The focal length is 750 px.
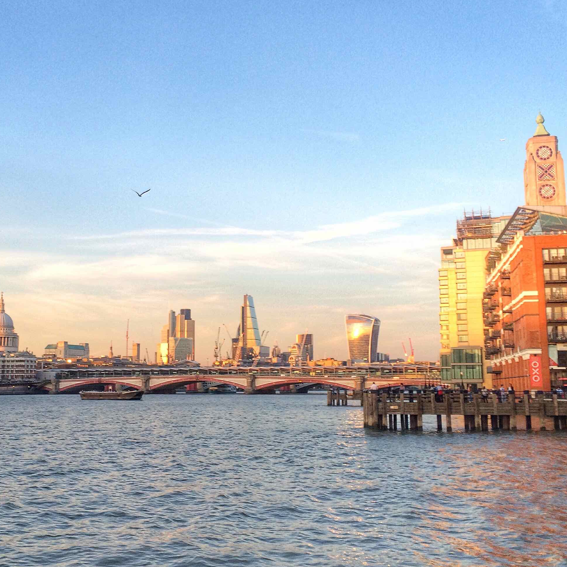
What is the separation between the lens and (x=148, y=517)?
36.0 m

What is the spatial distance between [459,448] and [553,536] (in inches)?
1306

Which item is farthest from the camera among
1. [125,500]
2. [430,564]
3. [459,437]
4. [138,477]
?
[459,437]

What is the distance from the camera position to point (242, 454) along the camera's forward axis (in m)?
63.7

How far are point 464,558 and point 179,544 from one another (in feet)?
36.8

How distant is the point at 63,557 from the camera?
28.7 m

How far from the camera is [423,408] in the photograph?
78.4m

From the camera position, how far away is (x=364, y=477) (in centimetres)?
4819

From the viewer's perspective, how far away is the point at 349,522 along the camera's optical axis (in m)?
34.3

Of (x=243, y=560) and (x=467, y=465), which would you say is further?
(x=467, y=465)

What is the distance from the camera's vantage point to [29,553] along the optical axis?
29.5 m

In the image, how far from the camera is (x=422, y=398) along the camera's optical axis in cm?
7977

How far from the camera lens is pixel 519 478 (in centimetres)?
4492

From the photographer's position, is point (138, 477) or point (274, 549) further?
point (138, 477)

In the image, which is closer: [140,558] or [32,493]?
[140,558]

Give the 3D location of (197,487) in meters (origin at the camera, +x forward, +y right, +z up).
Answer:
(45.32, -5.15, -12.21)

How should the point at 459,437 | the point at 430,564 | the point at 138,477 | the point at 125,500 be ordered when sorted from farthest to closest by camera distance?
the point at 459,437, the point at 138,477, the point at 125,500, the point at 430,564

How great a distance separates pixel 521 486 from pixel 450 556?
16048 millimetres

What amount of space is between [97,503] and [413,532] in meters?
17.6

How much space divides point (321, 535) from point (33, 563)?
1147 centimetres

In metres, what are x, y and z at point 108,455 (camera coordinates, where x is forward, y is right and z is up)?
(64.08, -14.86, -14.62)

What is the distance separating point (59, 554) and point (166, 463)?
28510mm

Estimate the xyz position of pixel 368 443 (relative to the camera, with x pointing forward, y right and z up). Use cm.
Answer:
(7055, 786, -1485)
